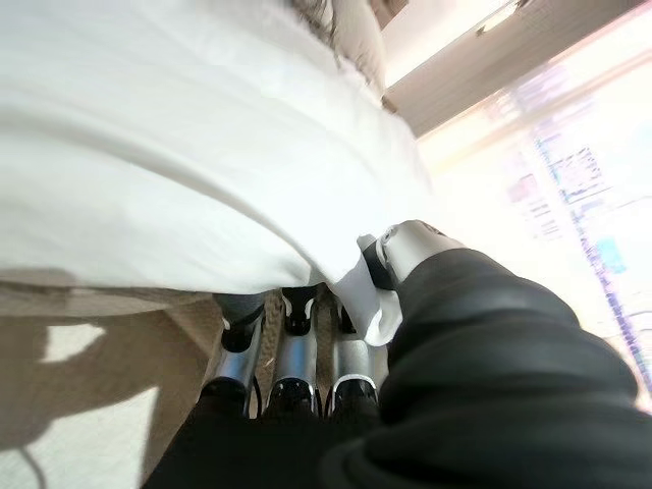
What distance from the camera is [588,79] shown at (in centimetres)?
212.0

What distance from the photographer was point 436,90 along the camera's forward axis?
8.595 ft

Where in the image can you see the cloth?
(204,183)

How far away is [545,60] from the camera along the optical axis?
221.6cm

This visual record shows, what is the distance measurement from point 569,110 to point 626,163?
19.72 inches

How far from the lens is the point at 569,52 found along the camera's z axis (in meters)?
2.14

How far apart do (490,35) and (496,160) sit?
884 mm

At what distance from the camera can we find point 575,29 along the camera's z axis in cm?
205.5

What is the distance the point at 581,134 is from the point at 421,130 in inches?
45.17

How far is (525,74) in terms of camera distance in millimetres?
2313

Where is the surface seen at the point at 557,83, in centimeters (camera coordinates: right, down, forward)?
(159.5, -112.7, 222.1)

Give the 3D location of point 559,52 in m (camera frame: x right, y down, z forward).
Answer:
(1.564, -1.302, 2.157)

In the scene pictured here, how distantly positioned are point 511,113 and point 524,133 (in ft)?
0.59

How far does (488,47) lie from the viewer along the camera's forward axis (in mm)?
2305

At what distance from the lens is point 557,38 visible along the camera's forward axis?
2.12 meters
